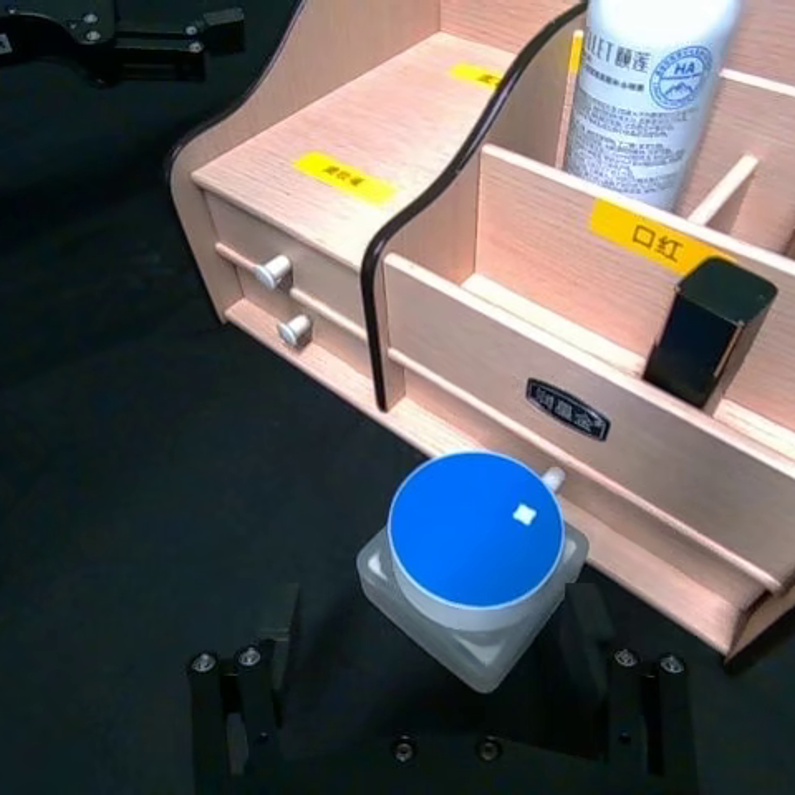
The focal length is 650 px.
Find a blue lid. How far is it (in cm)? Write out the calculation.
Pixel: (474, 525)
Edges: (390, 530), (562, 530)
Size in the image = 562 - 390 = 172 px
Real size ≈ 5.2 cm
Depth = focal length · real size / size in the image = 650 · 5.2 / 172 = 19.7 cm
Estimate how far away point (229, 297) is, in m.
0.331
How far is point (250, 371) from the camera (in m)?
0.314
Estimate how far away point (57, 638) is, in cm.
23.9
